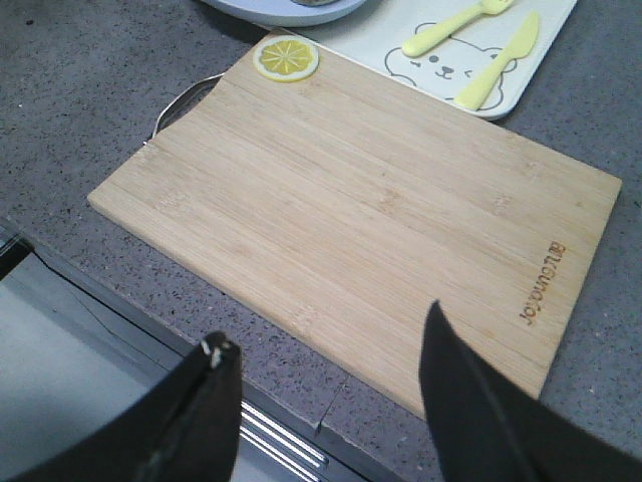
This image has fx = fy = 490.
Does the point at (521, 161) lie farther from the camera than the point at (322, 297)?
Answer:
Yes.
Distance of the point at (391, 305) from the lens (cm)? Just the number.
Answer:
32.5
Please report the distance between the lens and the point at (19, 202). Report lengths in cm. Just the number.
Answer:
37.8
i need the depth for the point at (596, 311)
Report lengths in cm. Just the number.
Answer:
34.4
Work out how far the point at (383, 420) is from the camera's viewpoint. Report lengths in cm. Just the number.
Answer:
30.2
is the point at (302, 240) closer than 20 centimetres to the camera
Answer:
No.
